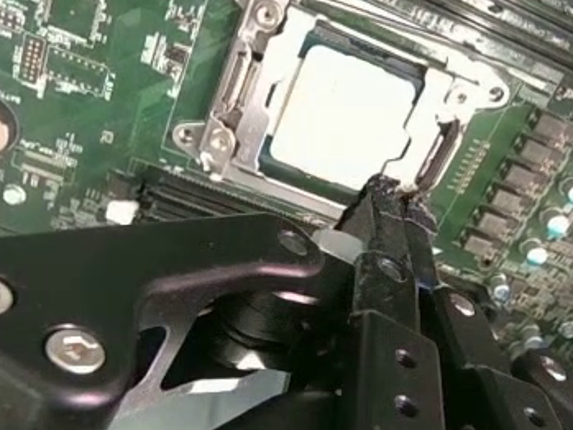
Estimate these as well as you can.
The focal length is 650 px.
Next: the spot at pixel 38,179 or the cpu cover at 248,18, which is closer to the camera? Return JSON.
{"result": "cpu cover at 248,18"}
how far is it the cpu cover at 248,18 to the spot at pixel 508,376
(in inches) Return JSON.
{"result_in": 6.0}
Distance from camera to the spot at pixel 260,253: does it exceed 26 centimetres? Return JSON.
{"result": false}
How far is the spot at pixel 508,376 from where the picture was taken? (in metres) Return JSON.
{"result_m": 0.096}
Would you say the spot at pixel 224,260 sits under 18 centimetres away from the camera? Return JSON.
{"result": true}
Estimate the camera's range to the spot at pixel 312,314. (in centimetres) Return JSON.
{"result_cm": 11.0}
